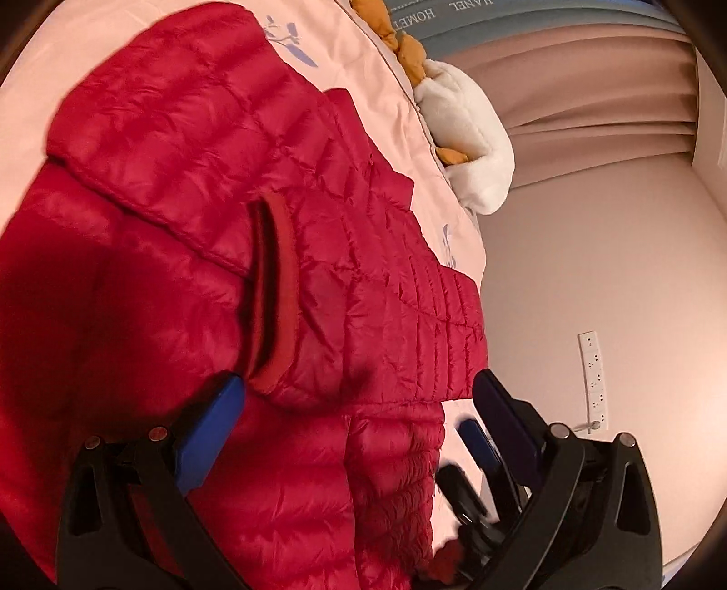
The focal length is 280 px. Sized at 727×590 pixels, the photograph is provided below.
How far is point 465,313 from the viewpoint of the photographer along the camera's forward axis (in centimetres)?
28.3

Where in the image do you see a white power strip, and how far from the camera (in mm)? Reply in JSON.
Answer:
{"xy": [593, 377], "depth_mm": 782}

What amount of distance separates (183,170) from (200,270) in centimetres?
4.6

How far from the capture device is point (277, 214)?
12.6 cm

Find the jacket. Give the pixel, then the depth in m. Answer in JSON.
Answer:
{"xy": [191, 173], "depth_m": 0.098}

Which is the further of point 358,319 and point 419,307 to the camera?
point 419,307

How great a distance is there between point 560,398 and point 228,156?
121.1cm

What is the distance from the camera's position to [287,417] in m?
0.129

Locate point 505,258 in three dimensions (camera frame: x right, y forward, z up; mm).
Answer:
(720, 1250, 181)

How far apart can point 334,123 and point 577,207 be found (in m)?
1.496

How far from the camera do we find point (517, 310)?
110.7cm

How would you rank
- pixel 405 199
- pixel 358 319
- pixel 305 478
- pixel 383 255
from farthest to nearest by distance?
pixel 405 199 > pixel 383 255 > pixel 358 319 > pixel 305 478

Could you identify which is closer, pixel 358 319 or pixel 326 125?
pixel 358 319

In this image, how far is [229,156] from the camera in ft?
0.381

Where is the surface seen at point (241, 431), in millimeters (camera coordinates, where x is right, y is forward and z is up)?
(-52, 104, -60)

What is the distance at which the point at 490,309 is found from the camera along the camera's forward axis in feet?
3.884

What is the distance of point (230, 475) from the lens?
9.0 centimetres

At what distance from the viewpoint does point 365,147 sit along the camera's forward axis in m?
0.292

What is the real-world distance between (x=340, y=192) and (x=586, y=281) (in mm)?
1280
